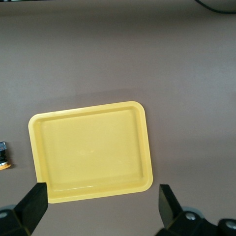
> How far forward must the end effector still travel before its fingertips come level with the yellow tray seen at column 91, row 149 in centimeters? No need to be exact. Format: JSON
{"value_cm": 40}
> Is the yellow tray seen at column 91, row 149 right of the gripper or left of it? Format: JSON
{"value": "left"}
